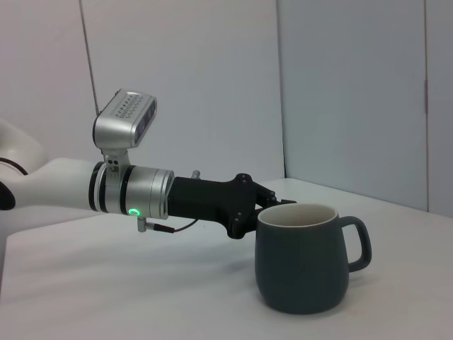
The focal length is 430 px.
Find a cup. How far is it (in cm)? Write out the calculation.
Pixel: (304, 265)
Endpoints: (310, 314), (315, 204)
Span in pixels = √((315 − 310)² + (314 − 204)²) = 110 px
Actual span ≈ 11.2 cm
Depth = focal length × actual span ÷ span in pixels = 430 × 11.2 ÷ 110 = 43.8 cm
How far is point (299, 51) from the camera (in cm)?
88.2
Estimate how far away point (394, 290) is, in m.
0.438
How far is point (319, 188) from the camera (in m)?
0.886
